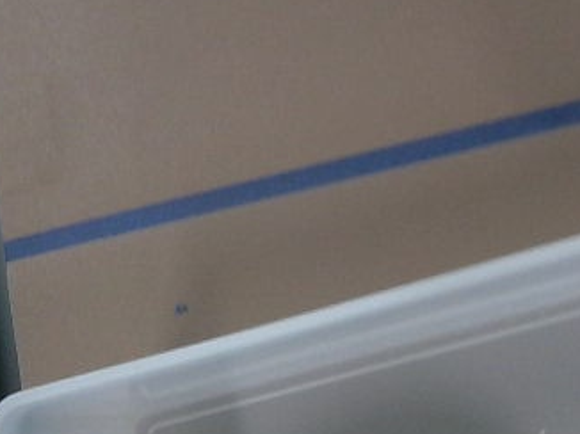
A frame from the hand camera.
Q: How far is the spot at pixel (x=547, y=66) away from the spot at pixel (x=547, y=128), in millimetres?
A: roughly 27mm
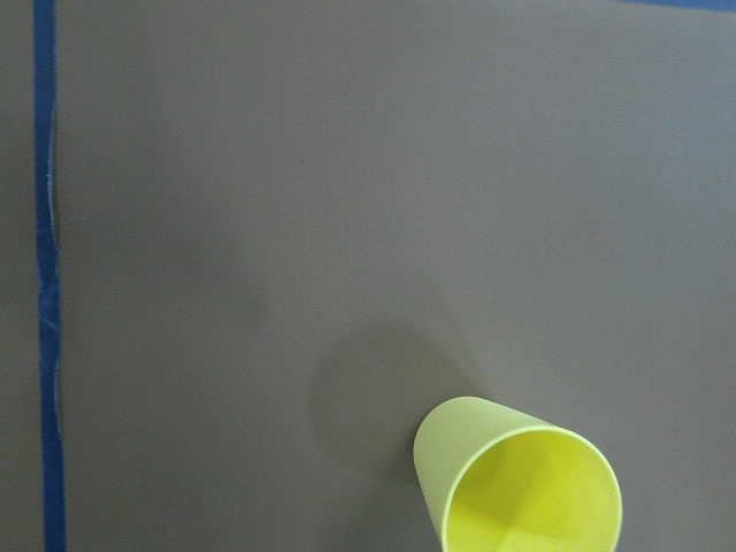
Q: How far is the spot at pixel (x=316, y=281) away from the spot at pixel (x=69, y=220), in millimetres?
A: roughly 121mm
